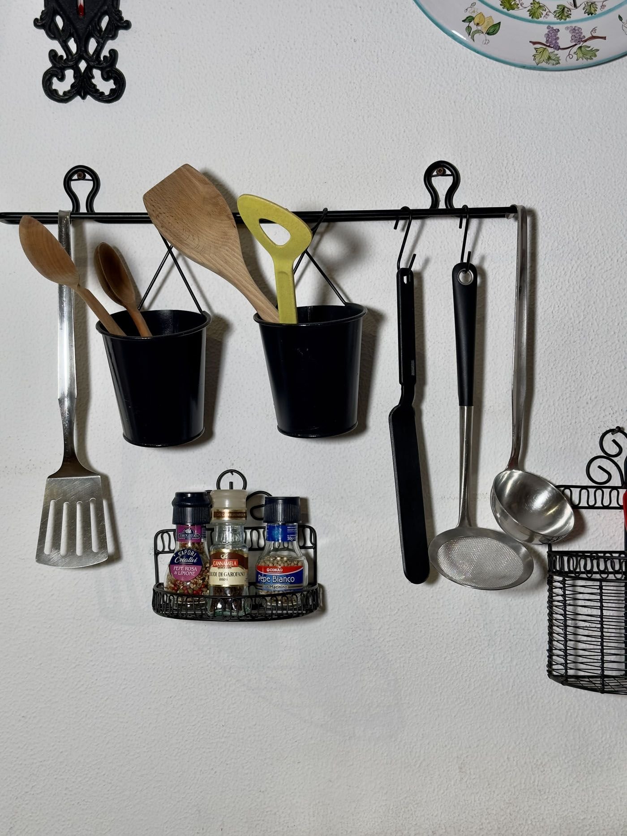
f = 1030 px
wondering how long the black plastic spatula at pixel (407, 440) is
292 mm.
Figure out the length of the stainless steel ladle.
316 mm.
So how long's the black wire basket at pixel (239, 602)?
146 mm.
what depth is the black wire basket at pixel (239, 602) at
905 mm.
